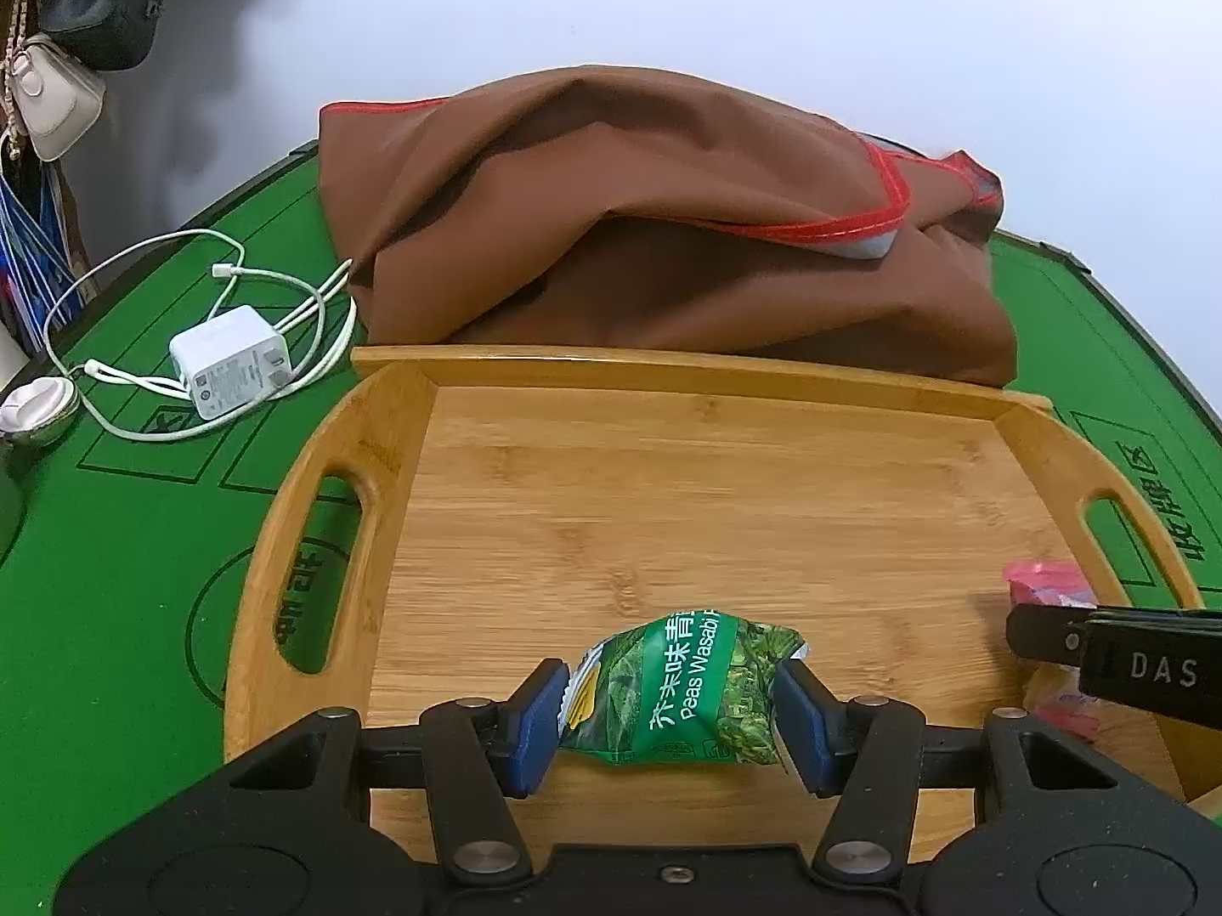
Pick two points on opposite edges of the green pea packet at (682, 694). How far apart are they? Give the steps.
True span: about 3.7 cm
Edges: (682, 612), (683, 764)
Span in the image = sqrt((683 - 682)^2 + (764 - 612)^2) = 152 px
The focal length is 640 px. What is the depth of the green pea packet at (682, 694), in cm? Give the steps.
Distance = focal length * true span / span in the image = 640 * 3.7 / 152 = 15.6 cm
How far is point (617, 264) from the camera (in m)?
0.265
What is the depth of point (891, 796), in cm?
7.2
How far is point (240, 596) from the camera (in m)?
0.195
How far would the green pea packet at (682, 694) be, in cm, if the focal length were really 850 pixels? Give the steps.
Distance = focal length * true span / span in the image = 850 * 3.7 / 152 = 20.7 cm
